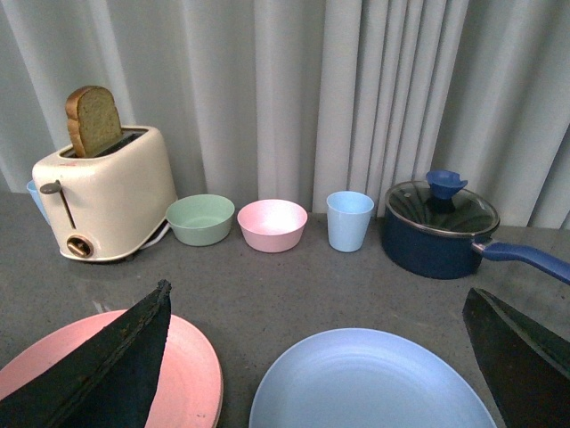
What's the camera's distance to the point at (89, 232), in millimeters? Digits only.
504

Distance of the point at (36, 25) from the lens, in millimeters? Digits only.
563

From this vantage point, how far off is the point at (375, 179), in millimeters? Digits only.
636

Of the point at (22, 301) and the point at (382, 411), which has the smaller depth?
point at (382, 411)

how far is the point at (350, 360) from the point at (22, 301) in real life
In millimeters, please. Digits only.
442

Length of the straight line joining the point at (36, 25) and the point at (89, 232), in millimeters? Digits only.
355

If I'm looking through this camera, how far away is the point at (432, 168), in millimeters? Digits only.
641

